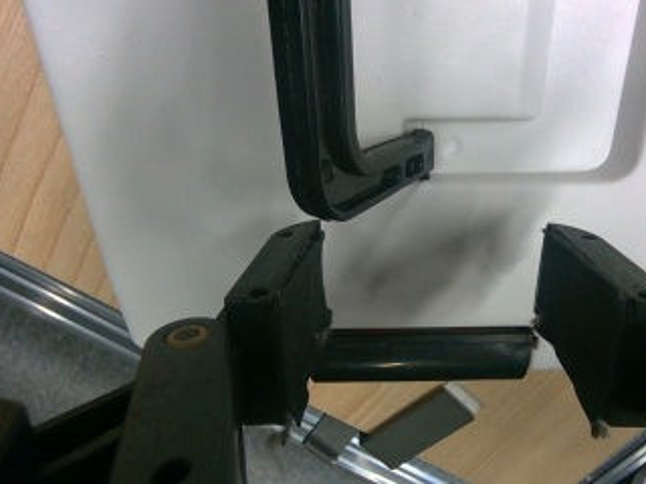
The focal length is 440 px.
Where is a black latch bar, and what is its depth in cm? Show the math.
Location: (418, 355)
Edges: (424, 327), (425, 379)
Apparent size = sqrt((425 - 424)^2 + (379 - 327)^2) = 52 px
Actual size: about 1.7 cm
Depth = focal length * actual size / apparent size = 440 * 1.7 / 52 = 14.4 cm
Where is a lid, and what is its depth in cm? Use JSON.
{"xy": [164, 130], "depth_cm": 10.7}
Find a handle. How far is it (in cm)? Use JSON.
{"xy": [315, 152], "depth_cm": 6.8}
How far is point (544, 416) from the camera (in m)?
0.179
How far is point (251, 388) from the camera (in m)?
0.073
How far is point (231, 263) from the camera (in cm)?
12.3
